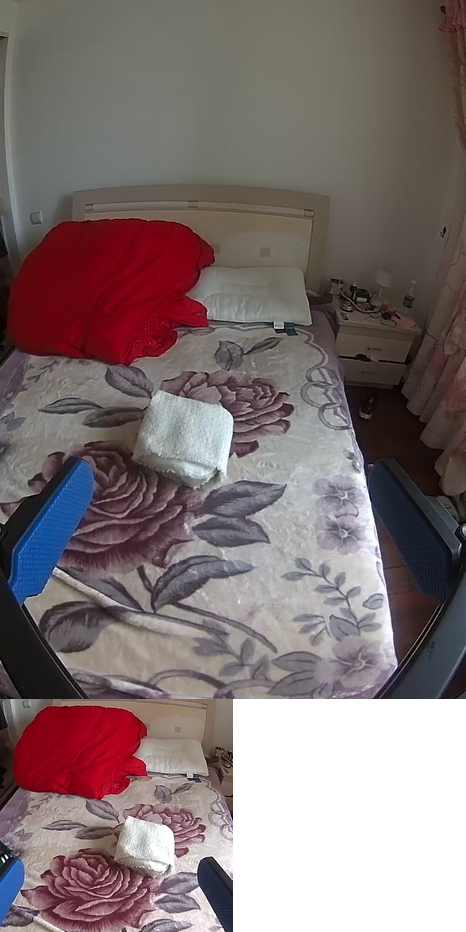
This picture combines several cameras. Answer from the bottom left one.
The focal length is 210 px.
how wide the folded white fuzzy garment at 145,849 is?
From the image, the width of the folded white fuzzy garment at 145,849 is estimated at 22.3 cm.
From the camera's point of view, which is nearer: the red quilt at 77,750 or the folded white fuzzy garment at 145,849?
From the camera's viewpoint, the closer of the red quilt at 77,750 and the folded white fuzzy garment at 145,849 is the folded white fuzzy garment.
dist the folded white fuzzy garment at 145,849 to the red quilt at 77,750?
The distance separating the folded white fuzzy garment at 145,849 and the red quilt at 77,750 is roughly 76.8 cm.
